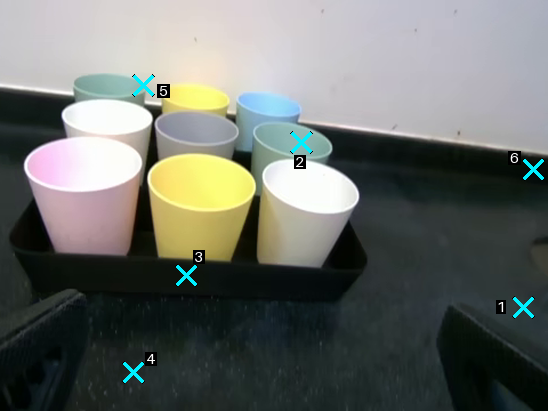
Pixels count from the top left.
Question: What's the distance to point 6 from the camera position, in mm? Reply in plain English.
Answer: It's roughly 594 mm from the lens.

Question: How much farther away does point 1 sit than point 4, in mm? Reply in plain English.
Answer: Close to 131 mm.

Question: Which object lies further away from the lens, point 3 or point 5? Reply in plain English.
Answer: That's point 5.

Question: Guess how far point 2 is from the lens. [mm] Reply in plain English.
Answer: 374 mm.

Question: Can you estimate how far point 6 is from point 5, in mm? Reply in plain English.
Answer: About 579 mm.

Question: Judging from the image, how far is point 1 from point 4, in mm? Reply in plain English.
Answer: It comes to 339 mm.

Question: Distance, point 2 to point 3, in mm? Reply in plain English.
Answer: Estimated: 183 mm.

